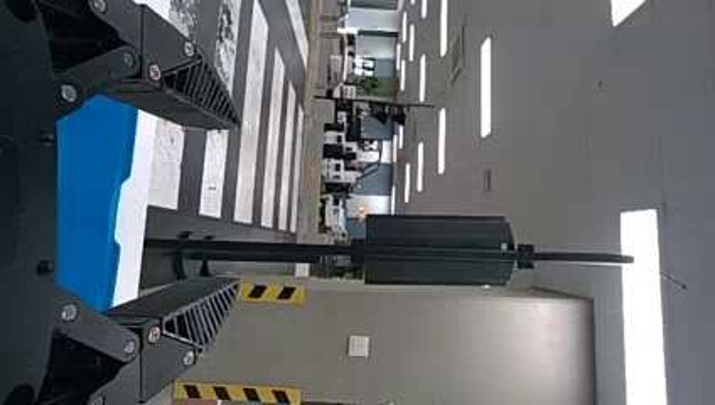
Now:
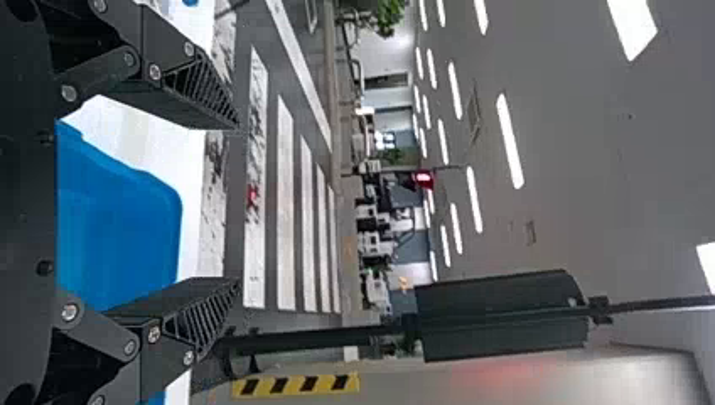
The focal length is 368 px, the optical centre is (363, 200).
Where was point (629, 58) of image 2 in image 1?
[614, 23]
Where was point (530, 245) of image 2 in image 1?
[484, 193]
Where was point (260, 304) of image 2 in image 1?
[216, 214]
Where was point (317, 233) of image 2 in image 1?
[282, 152]
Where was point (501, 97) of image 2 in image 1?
[487, 41]
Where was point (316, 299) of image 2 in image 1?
[273, 216]
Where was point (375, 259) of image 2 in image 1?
[337, 185]
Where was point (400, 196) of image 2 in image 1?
[371, 127]
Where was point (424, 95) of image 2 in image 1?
[411, 24]
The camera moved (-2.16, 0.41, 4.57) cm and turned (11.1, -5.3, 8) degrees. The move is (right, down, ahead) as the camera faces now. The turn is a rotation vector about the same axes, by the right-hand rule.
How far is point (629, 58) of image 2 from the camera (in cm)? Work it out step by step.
In image 1: (614, 23)
Lens distortion: small
Without the rotation = (614, 23) rotated by (-11.1, 5.3, -8) degrees = (621, 62)
Disparity in x = 621 − 629 = -8 px, too small to triangulate
Estimated depth ≈ 229.7 cm
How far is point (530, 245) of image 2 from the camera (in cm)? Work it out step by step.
In image 1: (484, 193)
Lens distortion: small
Without the rotation = (484, 193) rotated by (-11.1, 5.3, -8) degrees = (527, 246)
Disparity in x = 527 − 530 = -3 px, too small to triangulate
Estimated depth ≈ 440.2 cm
